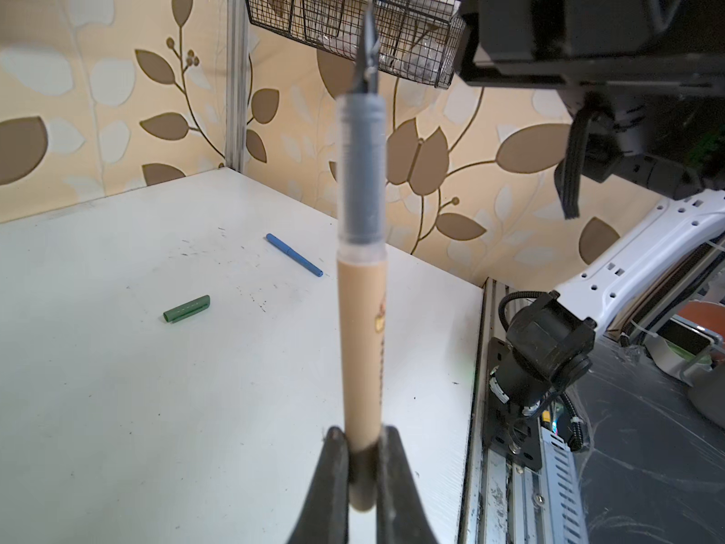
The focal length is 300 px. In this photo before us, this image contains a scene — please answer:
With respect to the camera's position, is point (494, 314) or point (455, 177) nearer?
point (494, 314)

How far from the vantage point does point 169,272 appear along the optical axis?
0.453m

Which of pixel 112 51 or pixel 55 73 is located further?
pixel 112 51

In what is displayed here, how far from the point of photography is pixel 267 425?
32.0 cm

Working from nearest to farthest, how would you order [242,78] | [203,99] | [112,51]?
[112,51], [203,99], [242,78]

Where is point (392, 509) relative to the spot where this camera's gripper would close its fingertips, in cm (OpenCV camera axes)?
(0.7, -0.4, -3.1)

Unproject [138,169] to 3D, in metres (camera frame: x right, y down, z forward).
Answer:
(-0.458, -0.195, 0.620)

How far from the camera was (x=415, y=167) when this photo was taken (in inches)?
26.58

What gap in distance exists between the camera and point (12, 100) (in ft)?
1.396

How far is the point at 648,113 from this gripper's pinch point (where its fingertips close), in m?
0.175

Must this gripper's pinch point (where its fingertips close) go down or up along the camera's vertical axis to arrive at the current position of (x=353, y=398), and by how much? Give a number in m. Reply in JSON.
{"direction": "up", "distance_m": 0.020}

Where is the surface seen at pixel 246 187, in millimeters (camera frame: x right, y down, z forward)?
(-282, -193, 739)

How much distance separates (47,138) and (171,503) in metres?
0.549

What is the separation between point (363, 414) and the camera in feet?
0.264

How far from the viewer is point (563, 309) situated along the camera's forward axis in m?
0.357

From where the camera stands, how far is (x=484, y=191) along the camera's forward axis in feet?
2.102

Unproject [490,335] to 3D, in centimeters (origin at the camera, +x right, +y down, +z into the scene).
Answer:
(22.7, 10.4, 53.5)

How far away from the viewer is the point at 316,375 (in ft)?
1.253

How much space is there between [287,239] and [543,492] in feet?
1.724

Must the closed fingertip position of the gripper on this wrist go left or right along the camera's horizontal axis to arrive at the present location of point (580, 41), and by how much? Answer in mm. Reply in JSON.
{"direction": "right", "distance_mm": 64}

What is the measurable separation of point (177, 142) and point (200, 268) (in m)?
0.368

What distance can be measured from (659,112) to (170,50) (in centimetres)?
75.8

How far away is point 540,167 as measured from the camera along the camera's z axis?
0.585m

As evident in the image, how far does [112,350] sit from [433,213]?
61.0 centimetres

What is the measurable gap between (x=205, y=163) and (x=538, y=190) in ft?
2.532

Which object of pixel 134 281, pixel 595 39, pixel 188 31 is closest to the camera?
pixel 595 39
